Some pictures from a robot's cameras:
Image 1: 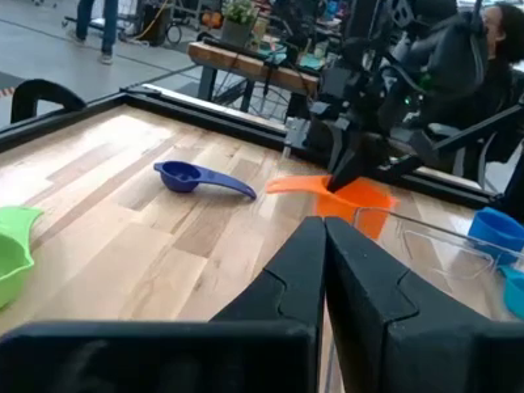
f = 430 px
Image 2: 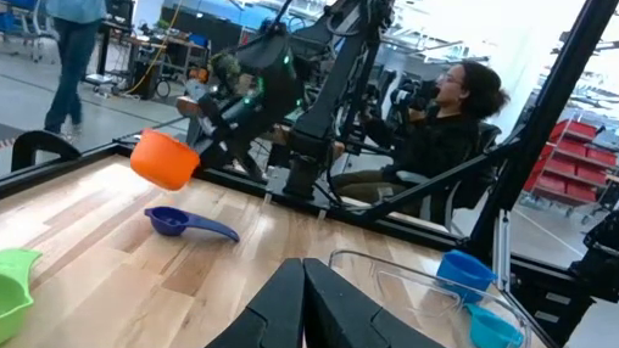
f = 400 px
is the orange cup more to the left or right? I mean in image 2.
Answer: left
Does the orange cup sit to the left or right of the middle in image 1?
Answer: right
